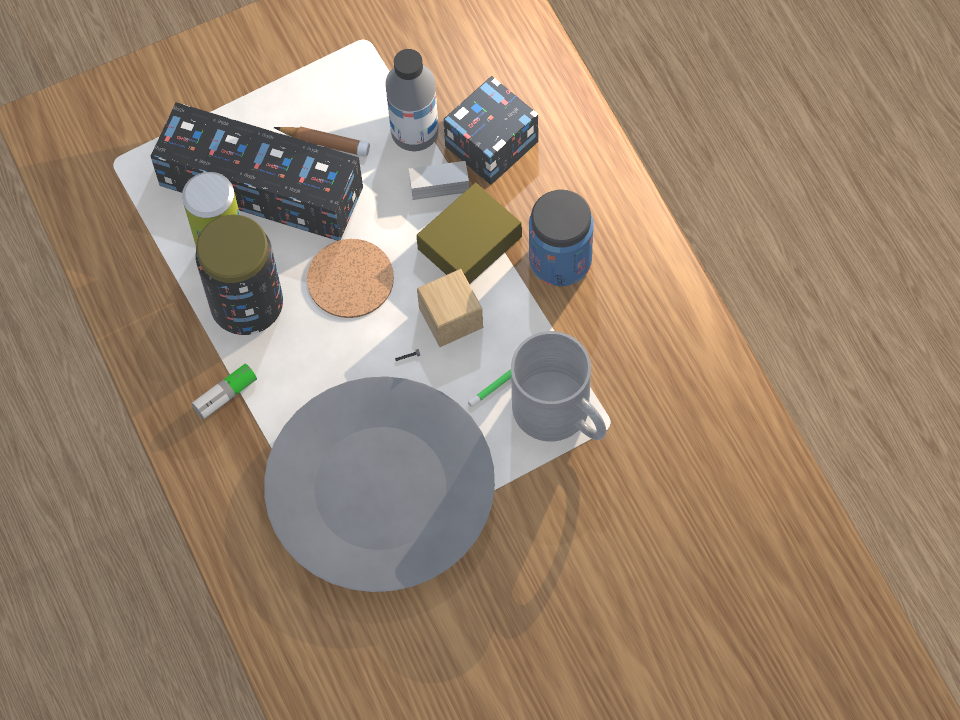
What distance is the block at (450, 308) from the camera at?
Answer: ~2.40 metres
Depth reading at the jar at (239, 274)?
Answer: ~2.33 metres
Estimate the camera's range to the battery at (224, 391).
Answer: ~2.40 metres
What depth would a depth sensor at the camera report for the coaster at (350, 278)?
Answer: ~2.47 metres
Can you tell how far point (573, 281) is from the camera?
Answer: ~2.45 metres
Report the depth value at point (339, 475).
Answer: ~2.38 metres
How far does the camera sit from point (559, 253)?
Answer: ~2.39 metres
